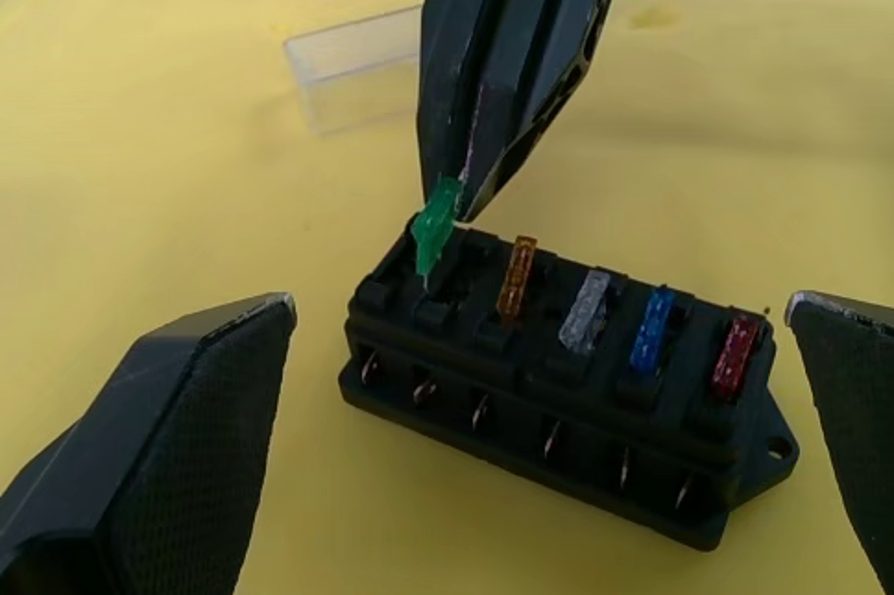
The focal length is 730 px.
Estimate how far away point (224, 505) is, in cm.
7.7
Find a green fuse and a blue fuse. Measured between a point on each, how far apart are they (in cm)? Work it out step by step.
Green fuse: at (433, 222), depth ≈ 14.9 cm
Blue fuse: at (651, 335), depth ≈ 15.1 cm
Gap in the image plane ≈ 5.1 cm
Depth gap = 15.1 - 14.9 = 0.2 cm
Distance = √(gap in the image plane² + depth gap²) = √(5.1² + 0.2²) = 5.1 cm
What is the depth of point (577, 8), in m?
0.14
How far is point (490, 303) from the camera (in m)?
0.17
